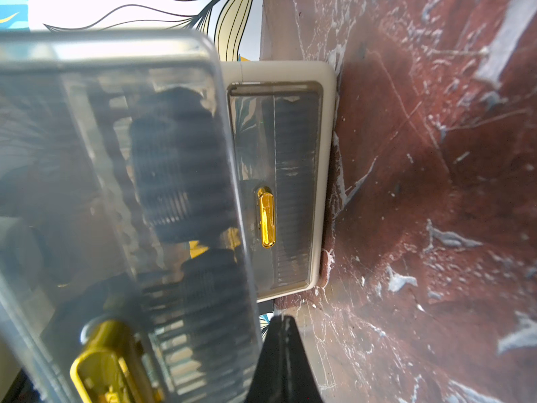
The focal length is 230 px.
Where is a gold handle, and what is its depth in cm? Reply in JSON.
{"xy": [266, 198], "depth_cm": 17.1}
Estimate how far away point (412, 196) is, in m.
0.112
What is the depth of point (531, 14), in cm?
6.3
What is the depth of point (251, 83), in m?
0.135
